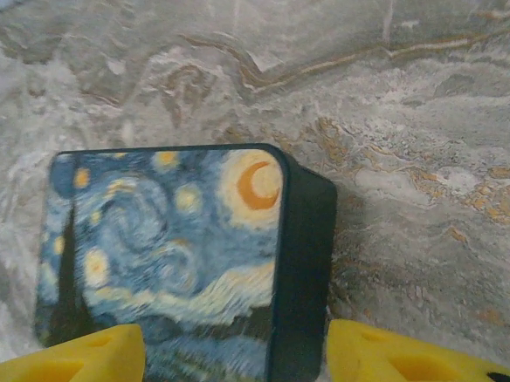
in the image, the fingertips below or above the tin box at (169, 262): Below
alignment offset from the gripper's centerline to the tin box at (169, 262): Left: 3 cm; down: 2 cm
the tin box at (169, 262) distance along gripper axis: 7 cm
